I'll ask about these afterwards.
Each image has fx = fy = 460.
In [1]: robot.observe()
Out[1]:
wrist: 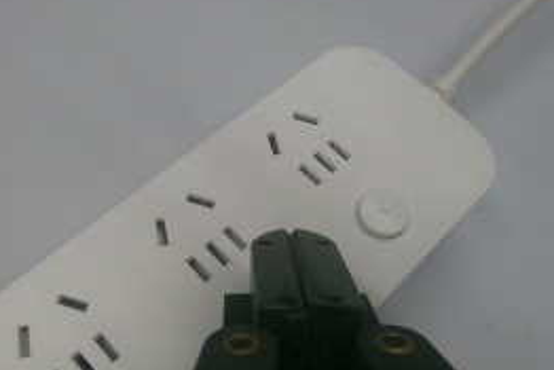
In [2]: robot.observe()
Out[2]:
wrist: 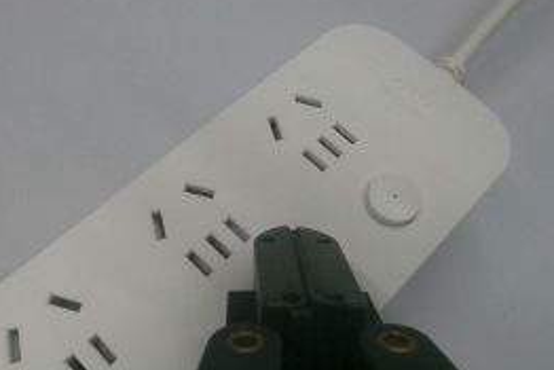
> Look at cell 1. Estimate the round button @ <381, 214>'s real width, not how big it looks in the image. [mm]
14 millimeters
